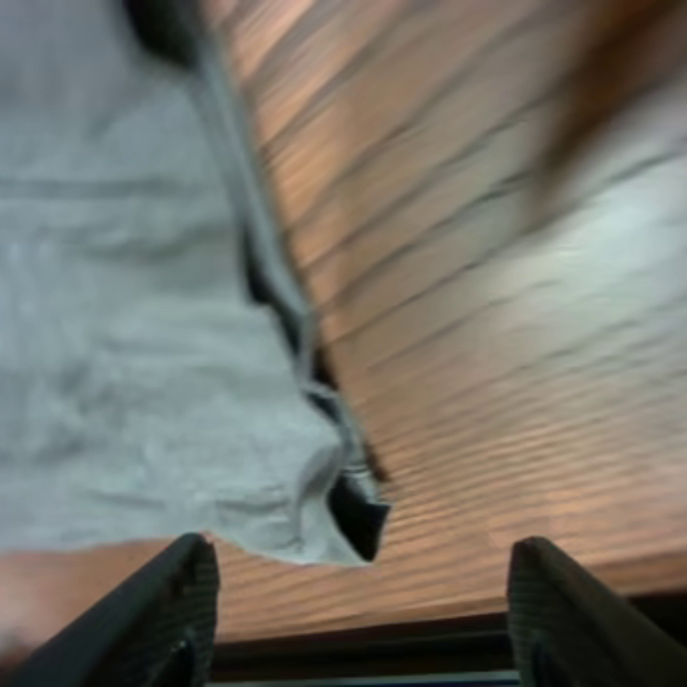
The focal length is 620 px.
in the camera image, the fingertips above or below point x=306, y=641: Above.
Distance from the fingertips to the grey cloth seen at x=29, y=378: 131 millimetres.
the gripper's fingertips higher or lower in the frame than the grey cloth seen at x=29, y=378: Lower.
